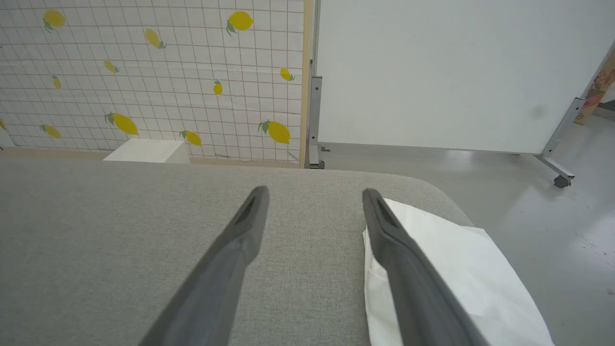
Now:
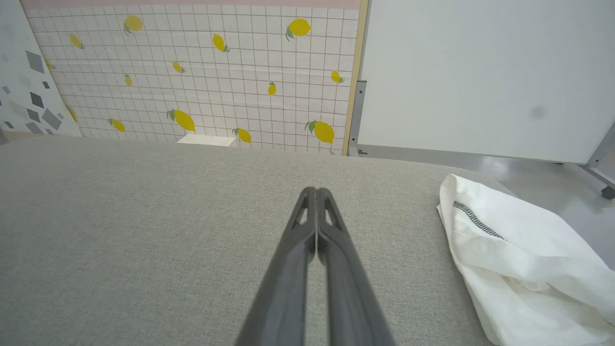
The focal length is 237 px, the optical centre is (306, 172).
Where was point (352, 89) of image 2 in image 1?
[305, 87]
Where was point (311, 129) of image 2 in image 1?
[265, 130]
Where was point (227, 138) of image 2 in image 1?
[175, 141]
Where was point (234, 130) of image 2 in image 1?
[182, 133]
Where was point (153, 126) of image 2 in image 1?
[91, 131]
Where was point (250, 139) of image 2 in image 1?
[200, 142]
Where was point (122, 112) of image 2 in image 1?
[54, 117]
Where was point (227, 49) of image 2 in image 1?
[162, 45]
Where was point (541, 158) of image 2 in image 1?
[497, 150]
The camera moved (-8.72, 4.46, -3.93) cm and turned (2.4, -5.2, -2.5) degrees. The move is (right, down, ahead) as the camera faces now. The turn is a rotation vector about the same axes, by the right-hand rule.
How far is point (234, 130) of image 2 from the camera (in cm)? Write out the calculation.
In image 1: (182, 133)
Lens distortion: small
Corrected for the turn = (182, 133) rotated by (-2.4, 5.2, 2.5) degrees = (210, 140)
Shift in x = 210 - 234 = -24 px
Pixels from centre = 210 - 306 = -96 px
Depth = (focal length · move right - pixels from centre · move ahead) / shift = (237 · (-8.72) - (-96) · (-3.93)) / (-24) = (-2066.64 - 377.28) / (-24) = -2443.92 / (-24) = 101.8 cm
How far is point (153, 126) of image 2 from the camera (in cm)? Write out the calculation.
In image 1: (91, 131)
Lens distortion: too large to triangulate
Depth ≈ 104.6 cm
